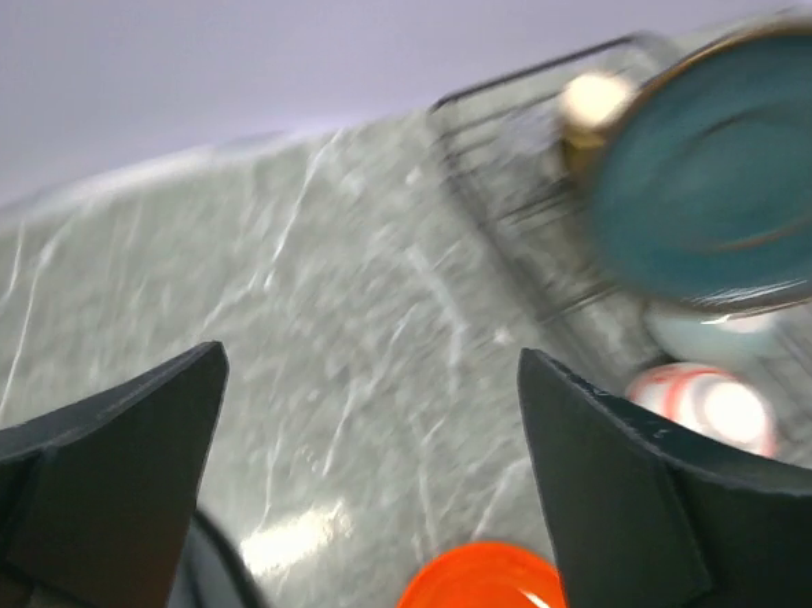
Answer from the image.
Question: Is it the teal plate @ (713,195) or the orange plate @ (481,579) that's closer to the gripper fingers?
Answer: teal plate

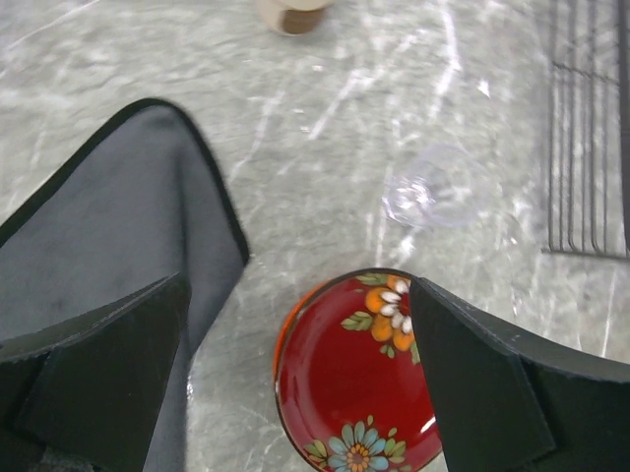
Question: Is it the small tan cup @ (287,17) or the red floral bowl @ (355,408) that's closer to the gripper fingers?
Answer: red floral bowl

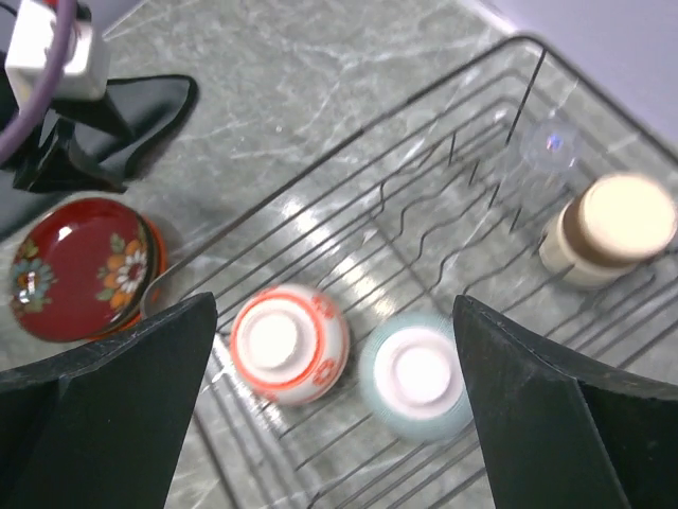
Question: Is it the glossy red floral bowl @ (86,265) or the tan cup @ (620,223) that's closer to the gripper fingers?
Answer: tan cup

